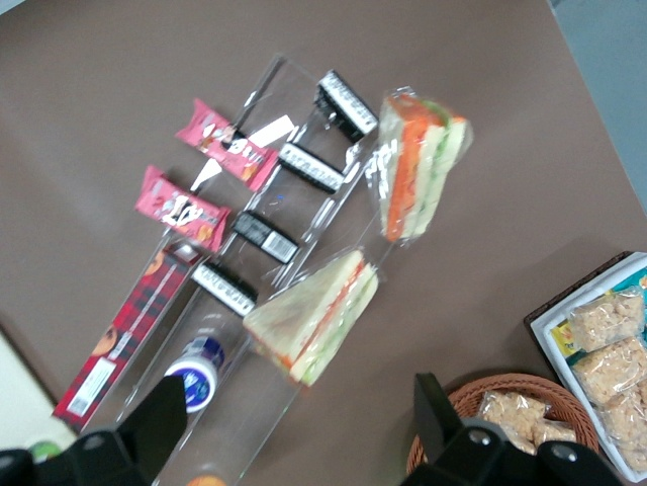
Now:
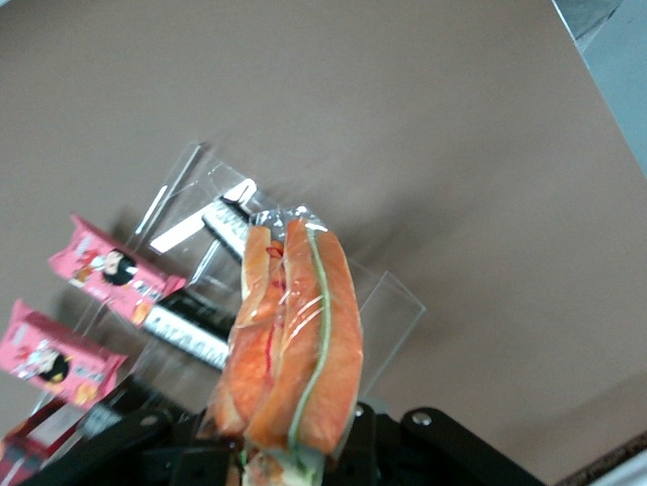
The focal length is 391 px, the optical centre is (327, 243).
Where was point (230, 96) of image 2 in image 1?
[302, 23]
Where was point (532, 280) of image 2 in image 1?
[514, 167]
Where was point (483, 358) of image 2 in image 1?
[480, 223]
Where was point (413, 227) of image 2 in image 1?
hidden
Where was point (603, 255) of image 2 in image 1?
[562, 150]
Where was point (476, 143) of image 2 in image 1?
[478, 65]
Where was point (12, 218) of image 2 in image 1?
[130, 111]
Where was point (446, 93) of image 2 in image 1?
[457, 28]
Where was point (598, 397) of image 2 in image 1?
[557, 252]
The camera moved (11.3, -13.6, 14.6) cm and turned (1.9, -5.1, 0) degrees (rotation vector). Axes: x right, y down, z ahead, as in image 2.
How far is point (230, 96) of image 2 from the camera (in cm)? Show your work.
In image 1: (302, 23)
Lens distortion: small
With the camera's turn undone = (302, 23) rotated by (-1.9, 5.1, 0) degrees = (337, 40)
Parallax in x = 337 − 230 = 107 px
Pixels from centre = 337 − 327 = 10 px
Depth = (focal length × move right − pixels from centre × move ahead) / parallax = (391 × 11.3 − 10 × 14.6) / 107 = (4418.3 − 146) / 107 = 4272.3 / 107 = 39.9 cm
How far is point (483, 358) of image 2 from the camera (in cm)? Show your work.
In image 1: (480, 223)
Lens distortion: small
With the camera's turn undone = (480, 223) rotated by (-1.9, 5.1, 0) degrees = (521, 235)
Parallax in y = 235 − 358 = -123 px
Pixels from centre = 235 − 243 = -8 px
Depth = (focal length × move down − pixels from centre × move ahead) / parallax = (391 × (-13.6) − (-8) × 14.6) / (-123) = (-5317.6 − (-116.8)) / (-123) = -5200.8 / (-123) = 42.3 cm
